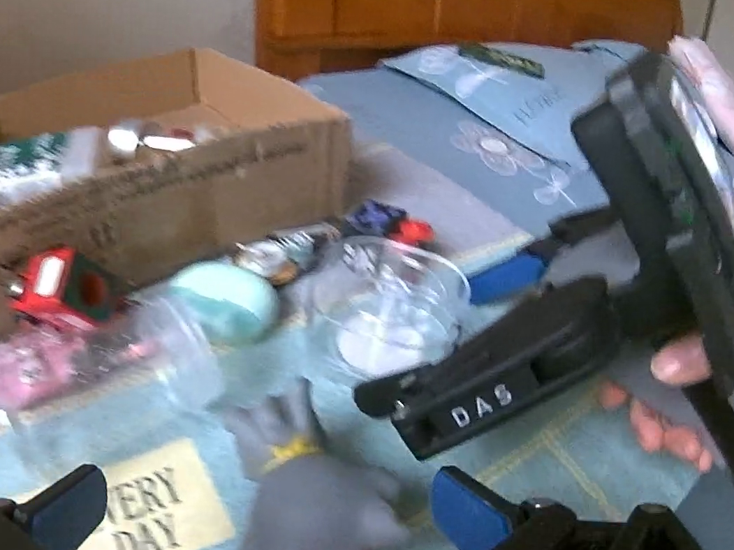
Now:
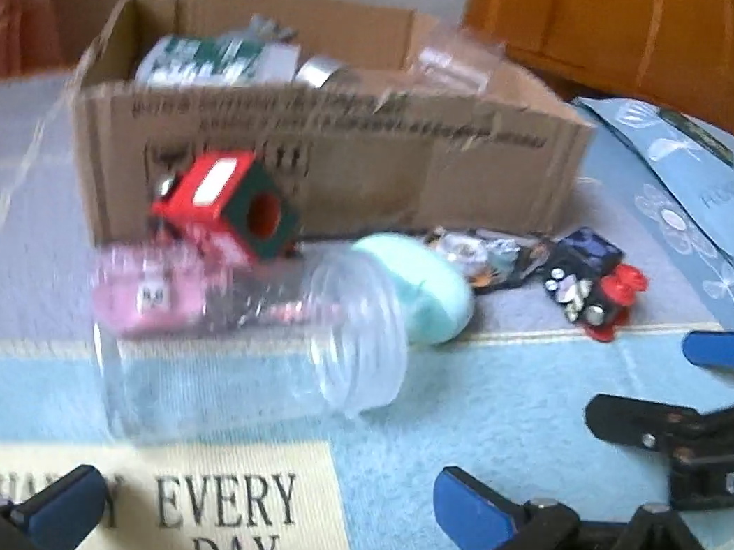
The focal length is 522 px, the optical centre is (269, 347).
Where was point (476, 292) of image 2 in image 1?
[279, 287]
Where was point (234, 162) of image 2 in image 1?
[58, 259]
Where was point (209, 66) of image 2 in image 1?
[27, 167]
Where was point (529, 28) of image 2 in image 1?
[319, 14]
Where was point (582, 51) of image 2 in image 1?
[373, 19]
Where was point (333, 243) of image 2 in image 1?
[158, 284]
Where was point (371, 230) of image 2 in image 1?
[186, 264]
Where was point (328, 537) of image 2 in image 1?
[207, 503]
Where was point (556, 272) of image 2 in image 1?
[347, 247]
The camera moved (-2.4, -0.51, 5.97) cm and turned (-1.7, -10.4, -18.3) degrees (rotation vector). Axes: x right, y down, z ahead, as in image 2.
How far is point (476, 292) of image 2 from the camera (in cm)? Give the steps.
In image 1: (279, 287)
Lens distortion: too large to triangulate
Depth ≈ 23.2 cm
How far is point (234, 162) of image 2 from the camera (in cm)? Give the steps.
In image 1: (58, 259)
Lens distortion: too large to triangulate
Depth ≈ 17.1 cm
